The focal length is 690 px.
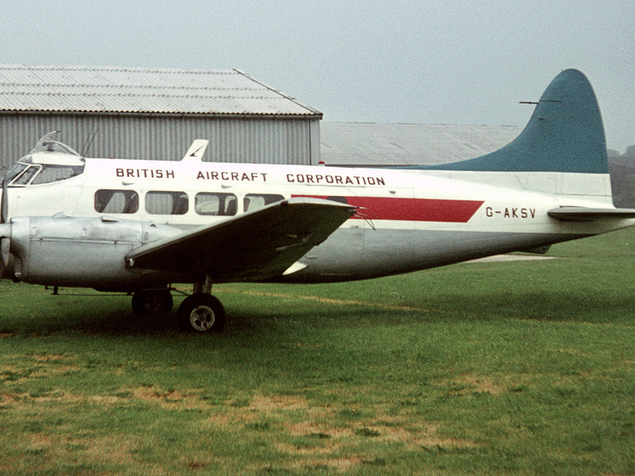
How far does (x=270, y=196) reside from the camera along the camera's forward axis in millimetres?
12676

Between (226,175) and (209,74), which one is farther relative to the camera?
(209,74)

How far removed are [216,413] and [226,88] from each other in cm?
2190

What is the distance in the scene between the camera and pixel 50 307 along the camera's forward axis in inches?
569

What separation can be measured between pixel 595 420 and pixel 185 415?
4.15 metres

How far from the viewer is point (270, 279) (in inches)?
491

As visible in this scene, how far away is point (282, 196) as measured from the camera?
12.7 m

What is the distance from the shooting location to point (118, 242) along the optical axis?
35.4 feet

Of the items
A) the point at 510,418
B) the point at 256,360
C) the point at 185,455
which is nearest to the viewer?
the point at 185,455

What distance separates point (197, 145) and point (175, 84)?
1336cm

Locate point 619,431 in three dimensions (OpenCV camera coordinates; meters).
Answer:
(2.87, 1.84, 6.80)

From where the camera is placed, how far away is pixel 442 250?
13779mm

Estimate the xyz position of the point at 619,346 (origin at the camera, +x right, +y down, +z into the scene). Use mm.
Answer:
(4639, 1673, 11010)

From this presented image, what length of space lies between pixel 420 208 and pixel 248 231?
486 cm

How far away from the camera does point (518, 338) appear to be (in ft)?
38.1

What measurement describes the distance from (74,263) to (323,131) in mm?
46723

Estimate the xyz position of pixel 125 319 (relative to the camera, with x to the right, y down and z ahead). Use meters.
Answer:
(-3.75, 1.59, 13.24)

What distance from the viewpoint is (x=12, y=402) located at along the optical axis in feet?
23.9

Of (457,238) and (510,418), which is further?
(457,238)

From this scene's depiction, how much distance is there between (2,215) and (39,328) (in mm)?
2401

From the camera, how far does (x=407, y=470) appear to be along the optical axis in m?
5.59

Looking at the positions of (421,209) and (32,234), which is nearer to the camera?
(32,234)

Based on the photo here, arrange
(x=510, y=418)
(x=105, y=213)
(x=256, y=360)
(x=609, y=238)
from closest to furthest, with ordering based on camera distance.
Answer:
(x=510, y=418), (x=256, y=360), (x=105, y=213), (x=609, y=238)
